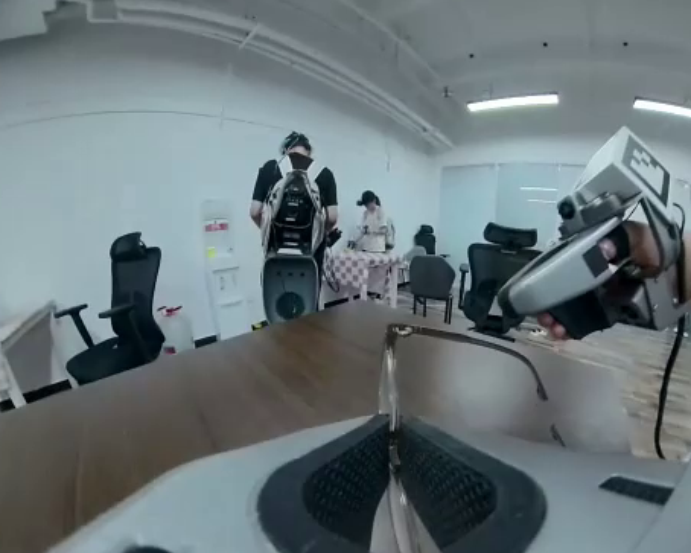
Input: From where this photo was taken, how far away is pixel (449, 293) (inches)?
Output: around 74.3 inches
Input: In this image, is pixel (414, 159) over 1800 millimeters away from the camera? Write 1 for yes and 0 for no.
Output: 1
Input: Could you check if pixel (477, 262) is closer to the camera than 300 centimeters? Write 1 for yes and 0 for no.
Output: 1
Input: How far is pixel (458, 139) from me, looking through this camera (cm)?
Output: around 370.1 centimeters
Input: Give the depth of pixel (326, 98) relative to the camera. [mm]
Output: around 2566 millimeters
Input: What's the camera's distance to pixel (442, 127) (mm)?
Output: around 3811 millimeters
